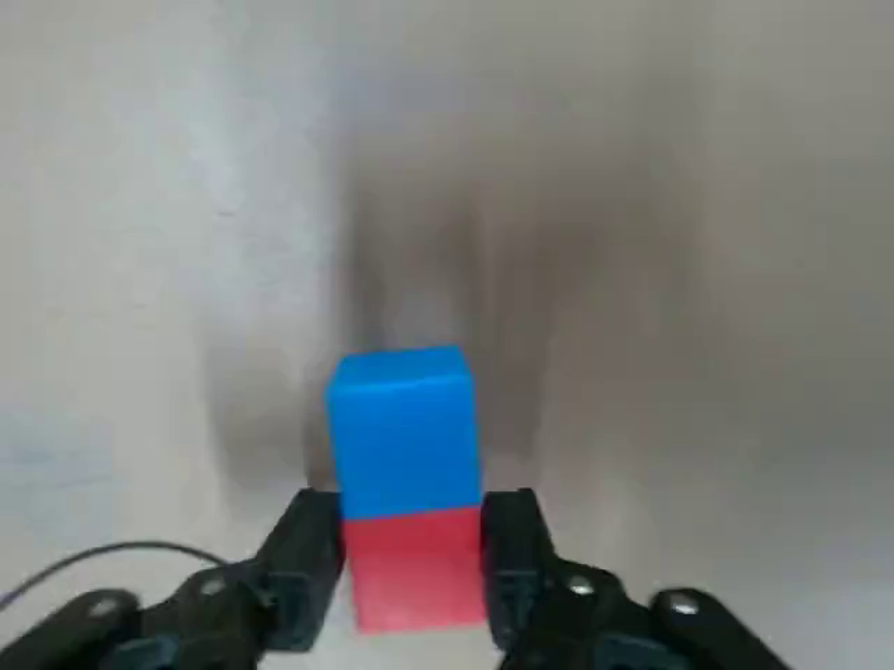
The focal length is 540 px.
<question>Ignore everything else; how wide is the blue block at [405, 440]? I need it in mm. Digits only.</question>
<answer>35</answer>
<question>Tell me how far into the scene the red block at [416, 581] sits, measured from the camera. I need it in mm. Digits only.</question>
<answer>138</answer>
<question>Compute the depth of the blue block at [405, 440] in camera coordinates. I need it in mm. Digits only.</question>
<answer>131</answer>
